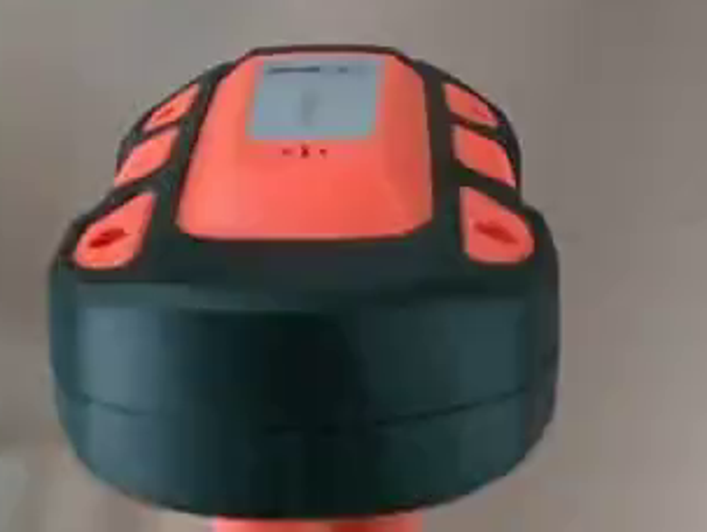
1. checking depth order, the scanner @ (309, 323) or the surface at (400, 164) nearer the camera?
the scanner @ (309, 323)
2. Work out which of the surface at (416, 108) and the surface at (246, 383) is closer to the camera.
the surface at (246, 383)
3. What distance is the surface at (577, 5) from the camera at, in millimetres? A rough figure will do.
389mm
